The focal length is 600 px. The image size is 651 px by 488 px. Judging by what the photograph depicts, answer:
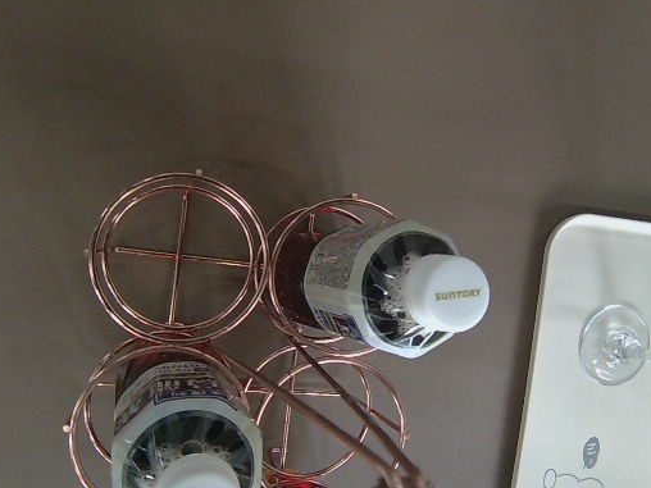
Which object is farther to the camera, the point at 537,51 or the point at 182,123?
the point at 537,51

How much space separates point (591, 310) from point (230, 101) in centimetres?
33.4

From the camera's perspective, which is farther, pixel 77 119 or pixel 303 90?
pixel 303 90

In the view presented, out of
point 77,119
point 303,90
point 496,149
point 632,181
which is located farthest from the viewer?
point 632,181

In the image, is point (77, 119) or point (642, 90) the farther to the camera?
point (642, 90)

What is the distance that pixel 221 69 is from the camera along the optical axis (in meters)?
0.411

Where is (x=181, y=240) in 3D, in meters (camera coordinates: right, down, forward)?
(-0.097, -0.002, 0.408)

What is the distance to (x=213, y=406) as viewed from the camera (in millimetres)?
272

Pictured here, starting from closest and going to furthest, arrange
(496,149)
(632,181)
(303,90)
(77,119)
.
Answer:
(77,119), (303,90), (496,149), (632,181)

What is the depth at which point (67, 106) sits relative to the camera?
1.280 ft

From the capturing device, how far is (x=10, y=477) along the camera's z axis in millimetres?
395

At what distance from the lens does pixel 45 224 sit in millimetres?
391

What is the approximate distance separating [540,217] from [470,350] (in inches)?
4.75

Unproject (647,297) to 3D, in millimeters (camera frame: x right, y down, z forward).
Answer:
(278, 46, 502)

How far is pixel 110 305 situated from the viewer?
0.404 meters

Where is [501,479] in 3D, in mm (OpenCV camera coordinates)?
(146, 195, 481)

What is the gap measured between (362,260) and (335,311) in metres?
0.037

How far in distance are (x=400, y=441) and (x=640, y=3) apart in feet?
1.322

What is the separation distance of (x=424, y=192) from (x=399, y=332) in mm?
203

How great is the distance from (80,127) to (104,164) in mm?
27

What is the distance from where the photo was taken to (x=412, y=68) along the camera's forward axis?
0.441 metres

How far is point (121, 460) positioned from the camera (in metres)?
0.257

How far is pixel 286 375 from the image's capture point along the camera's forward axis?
43.1 centimetres
